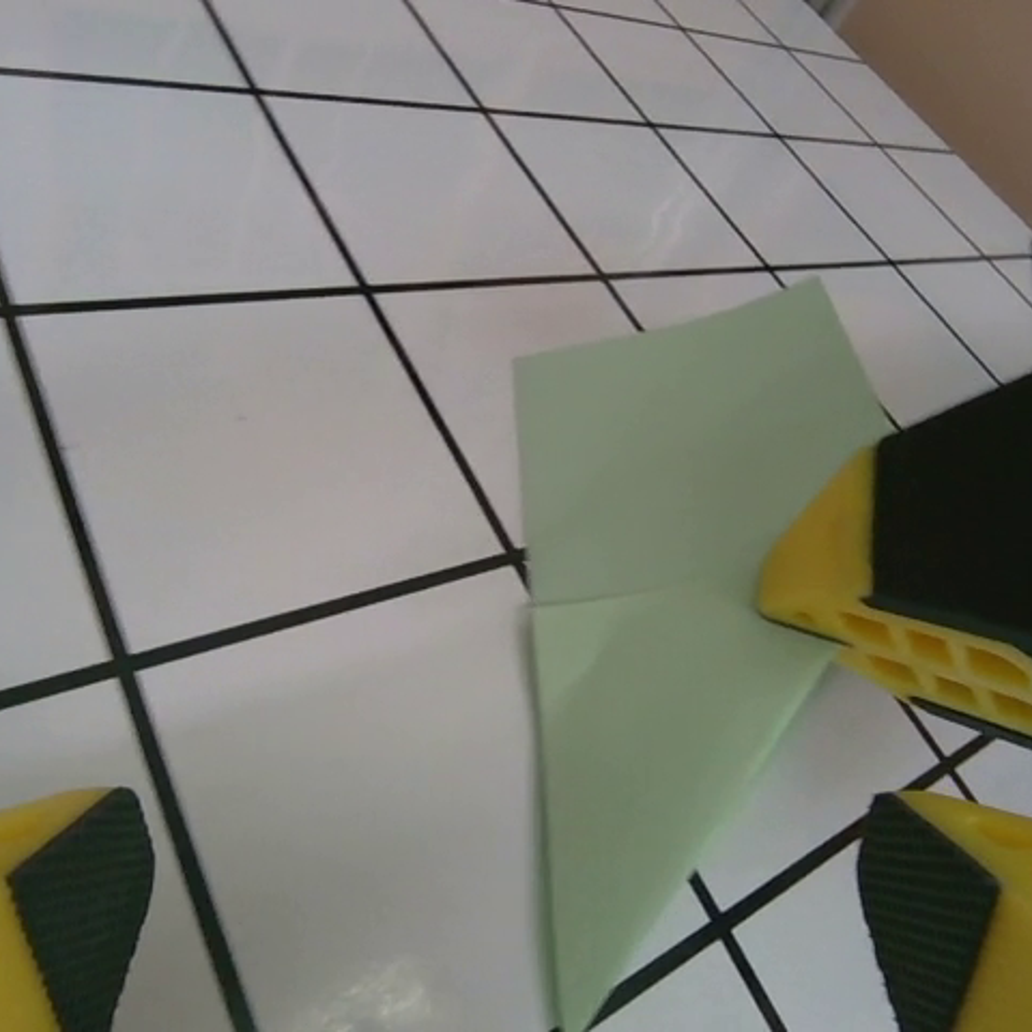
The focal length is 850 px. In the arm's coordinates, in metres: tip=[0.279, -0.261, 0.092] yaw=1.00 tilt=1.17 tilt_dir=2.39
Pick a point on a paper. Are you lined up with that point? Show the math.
Paper: pixel (669, 517)
Spot straight below the gripper: (321, 971)
Gap right in the picture ~ 0.087 m
Gap up in the picture ~ 0.129 m
Picture right, in the arm's axes = (cos(yaw), sin(yaw)) = (cos(1.00), sin(1.00)) = (0.540, 0.841)
Picture up, in the arm's axes = (-sin(yaw), cos(yaw)) = (-0.841, 0.540)
Move = gap right * picture right + gap up * picture up = 0.087 * (0.540, 0.841) + 0.129 * (-0.841, 0.540) = (-0.062, 0.143) m
New position = tip + move = (0.279, -0.261) + (-0.062, 0.143) = (0.217, -0.118) m
Length of the move = sqrt((-0.062)**2 + 0.143**2) = 0.156 m
Lined up (within 0.02 m)? 0.156 >= 0.02, so no
